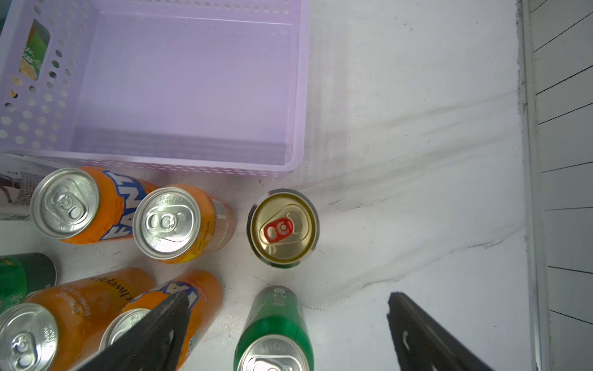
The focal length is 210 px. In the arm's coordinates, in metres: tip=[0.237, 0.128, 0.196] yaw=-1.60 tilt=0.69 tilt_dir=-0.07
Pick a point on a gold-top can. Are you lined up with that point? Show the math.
Gold-top can: pixel (283, 226)
Going straight down, the gripper lands at: (286, 273)
Gap right in the picture ≈ -0.003 m
Gap up in the picture ≈ 0.035 m
Picture right, in the arm's axes = (cos(yaw), sin(yaw)) = (cos(-1.60), sin(-1.60)) = (-0.029, -1.000)
Picture up, in the arm's axes = (-sin(yaw), cos(yaw)) = (1.000, -0.029)
Move = gap right × picture right + gap up × picture up = -0.003 × (-0.029, -1.000) + 0.035 × (1.000, -0.029) = (0.035, 0.002) m
Target = tip + move = (0.237, 0.128) + (0.035, 0.002) = (0.272, 0.130) m
Distance to move = √(0.035² + 0.002²) = 0.035 m
Lined up (within 0.02 m)? 0.035 ≥ 0.02, so no
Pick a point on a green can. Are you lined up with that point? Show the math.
Green can: pixel (276, 321)
Going straight down, the gripper lands at: (286, 273)
Gap right in the picture ≈ -0.008 m
Gap up in the picture ≈ -0.036 m
Picture right, in the arm's axes = (cos(yaw), sin(yaw)) = (cos(-1.60), sin(-1.60)) = (-0.029, -1.000)
Picture up, in the arm's axes = (-sin(yaw), cos(yaw)) = (1.000, -0.029)
Move = gap right × picture right + gap up × picture up = -0.008 × (-0.029, -1.000) + (-0.036) × (1.000, -0.029) = (-0.036, 0.009) m
Target = tip + move = (0.237, 0.128) + (-0.036, 0.009) = (0.201, 0.137) m
Distance to move = √((-0.036)² + 0.009²) = 0.037 m
Lined up (within 0.02 m)? 0.037 ≥ 0.02, so no
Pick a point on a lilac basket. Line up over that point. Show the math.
Lilac basket: pixel (179, 165)
Going straight down, the gripper lands at: (286, 273)
Gap right in the picture ≈ -0.116 m
Gap up in the picture ≈ 0.096 m
Picture right, in the arm's axes = (cos(yaw), sin(yaw)) = (cos(-1.60), sin(-1.60)) = (-0.029, -1.000)
Picture up, in the arm's axes = (-sin(yaw), cos(yaw)) = (1.000, -0.029)
Move = gap right × picture right + gap up × picture up = -0.116 × (-0.029, -1.000) + 0.096 × (1.000, -0.029) = (0.099, 0.113) m
Target = tip + move = (0.237, 0.128) + (0.099, 0.113) = (0.336, 0.241) m
Distance to move = √(0.099² + 0.113²) = 0.150 m
Lined up before moving (within 0.02 m)? 0.150 ≥ 0.02, so no
